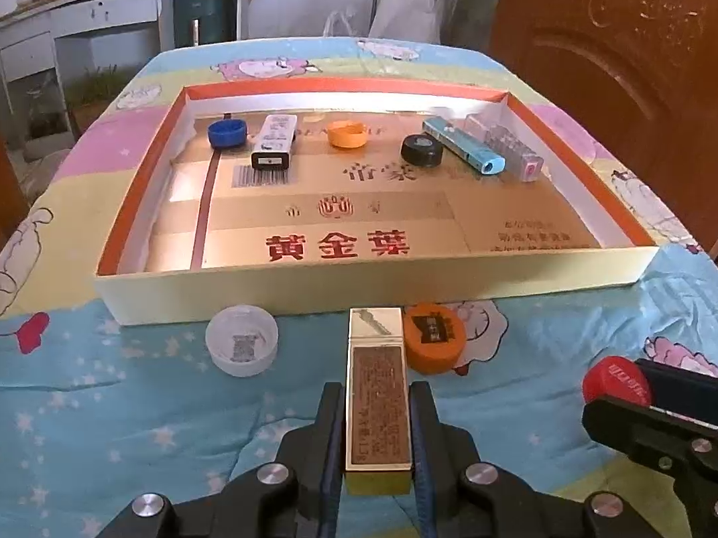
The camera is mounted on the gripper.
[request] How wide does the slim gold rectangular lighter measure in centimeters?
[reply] about 1.7 cm
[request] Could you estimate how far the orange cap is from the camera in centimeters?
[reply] about 17.1 cm
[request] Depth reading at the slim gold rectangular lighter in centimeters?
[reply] about 11.3 cm
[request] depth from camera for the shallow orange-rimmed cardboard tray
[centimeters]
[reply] about 17.9 cm
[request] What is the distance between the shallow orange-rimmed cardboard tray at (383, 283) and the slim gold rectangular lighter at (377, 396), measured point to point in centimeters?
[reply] about 7.4 cm
